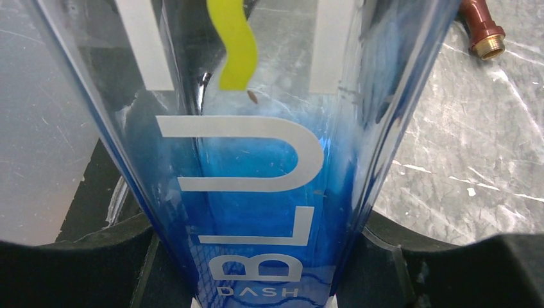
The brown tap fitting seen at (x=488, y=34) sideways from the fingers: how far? 201 mm right
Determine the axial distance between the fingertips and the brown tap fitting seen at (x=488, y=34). 167 mm
